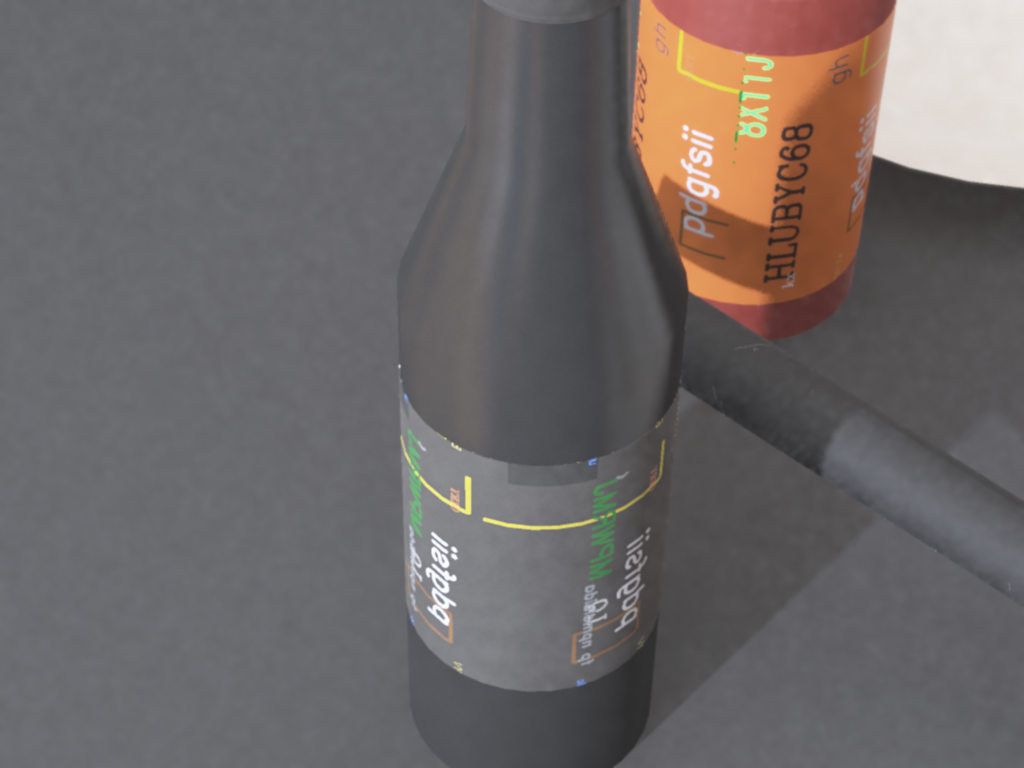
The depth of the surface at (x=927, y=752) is 22.0 in.
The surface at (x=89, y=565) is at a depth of 23.5 in.
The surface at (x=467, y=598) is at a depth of 19.8 in.
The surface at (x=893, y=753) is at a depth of 22.0 in.
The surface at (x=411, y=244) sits 18.4 in from the camera.
